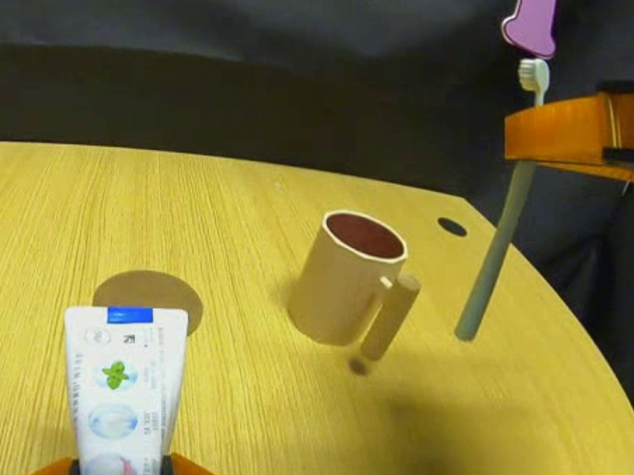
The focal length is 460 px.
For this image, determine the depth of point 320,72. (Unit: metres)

About 0.628 m.

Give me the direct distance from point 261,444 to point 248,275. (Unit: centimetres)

It comes to 19.1 cm.

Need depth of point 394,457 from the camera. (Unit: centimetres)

Depth: 28.1 cm.

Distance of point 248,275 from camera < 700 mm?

yes

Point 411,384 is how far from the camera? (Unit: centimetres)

Somewhere near 35.1 cm.

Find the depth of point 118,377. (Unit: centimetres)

Roughly 11.7 cm from the viewpoint.

